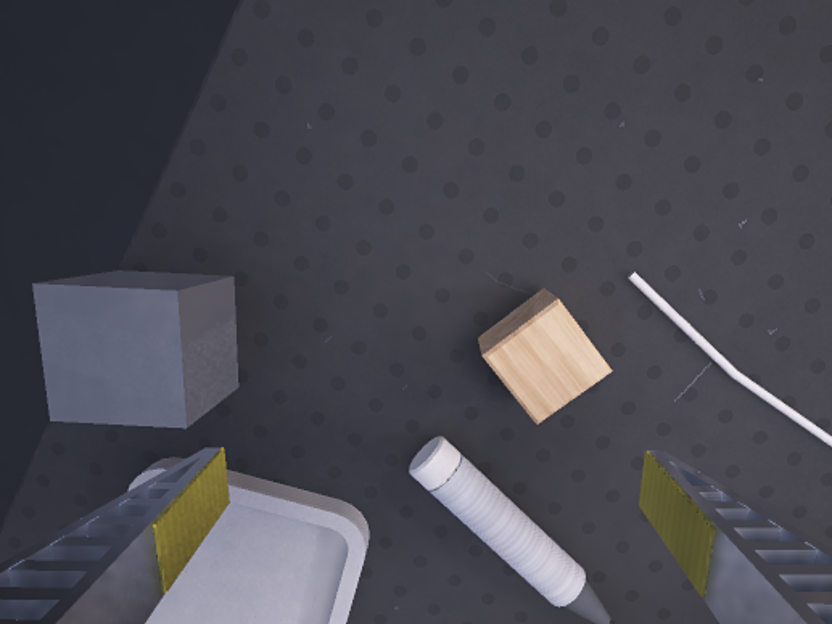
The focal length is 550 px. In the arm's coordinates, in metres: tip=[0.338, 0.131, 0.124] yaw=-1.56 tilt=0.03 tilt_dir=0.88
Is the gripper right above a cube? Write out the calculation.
Cube: pixel (543, 356)
Going straight down, the gripper lands at: (439, 403)
Gap right in the picture ≈ 0.031 m
Gap up in the picture ≈ 0.026 m
Picture right, in the arm's axes = (cos(yaw), sin(yaw)) = (cos(-1.56), sin(-1.56)) = (0.011, -1.000)
Picture up, in the arm's axes = (-sin(yaw), cos(yaw)) = (1.000, 0.011)
Move = gap right × picture right + gap up × picture up = 0.031 × (0.011, -1.000) + 0.026 × (1.000, 0.011) = (0.026, -0.031) m
Goal = tip + move = (0.338, 0.131) + (0.026, -0.031) = (0.364, 0.100) m
Distance to move = √(0.026² + (-0.031)²) = 0.040 m
Lined up (within 0.02 m)? 0.040 ≥ 0.02, so no
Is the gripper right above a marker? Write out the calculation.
Marker: pixel (507, 529)
Going straight down, the gripper lands at: (439, 403)
Gap right in the picture ≈ 0.025 m
Gap up in the picture ≈ -0.040 m
Picture right, in the arm's axes = (cos(yaw), sin(yaw)) = (cos(-1.56), sin(-1.56)) = (0.011, -1.000)
Picture up, in the arm's axes = (-sin(yaw), cos(yaw)) = (1.000, 0.011)
Move = gap right × picture right + gap up × picture up = 0.025 × (0.011, -1.000) + (-0.040) × (1.000, 0.011) = (-0.040, -0.025) m
Goal = tip + move = (0.338, 0.131) + (-0.040, -0.025) = (0.298, 0.106) m
Distance to move = √((-0.040)² + (-0.025)²) = 0.047 m
Lined up (within 0.02 m)? 0.047 ≥ 0.02, so no
